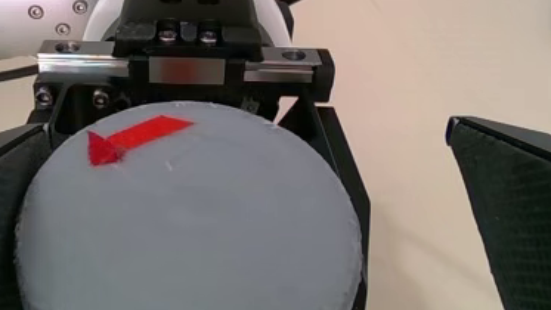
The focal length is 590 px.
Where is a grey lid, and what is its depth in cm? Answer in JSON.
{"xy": [189, 269], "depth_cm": 7.4}
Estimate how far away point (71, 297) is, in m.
0.071
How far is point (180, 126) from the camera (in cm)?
9.5
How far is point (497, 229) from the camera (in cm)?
8.7
